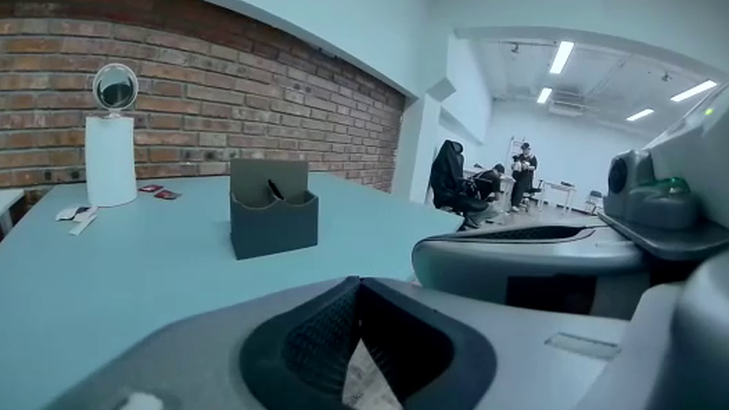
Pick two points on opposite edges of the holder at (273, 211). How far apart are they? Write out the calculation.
Real size ~ 15.4 cm
Edge pixels: (230, 209), (318, 209)
Apparent size = 318 - 230 = 88 px
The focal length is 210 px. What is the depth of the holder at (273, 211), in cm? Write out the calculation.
Distance = focal length * real size / apparent size = 210 * 15.4 / 88 = 36.8 cm
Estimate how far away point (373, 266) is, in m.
0.36
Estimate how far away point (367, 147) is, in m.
1.50
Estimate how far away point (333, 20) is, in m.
0.85
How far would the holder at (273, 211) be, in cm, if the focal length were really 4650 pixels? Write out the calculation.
Distance = focal length * real size / apparent size = 4650 * 15.4 / 88 = 813.8 cm
